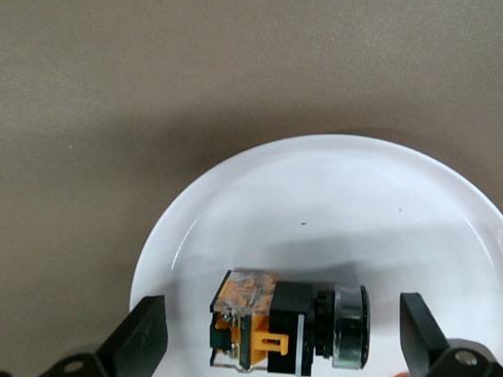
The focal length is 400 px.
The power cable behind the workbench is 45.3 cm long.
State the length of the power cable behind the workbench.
45.3 cm
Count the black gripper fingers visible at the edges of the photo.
Two fingers
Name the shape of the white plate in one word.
Round
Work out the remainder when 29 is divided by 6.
The remainder when 29 is divided by 6 is 5.
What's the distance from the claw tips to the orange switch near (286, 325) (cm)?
approx. 1.2cm
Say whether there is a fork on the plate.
No, there is no fork on the plate.
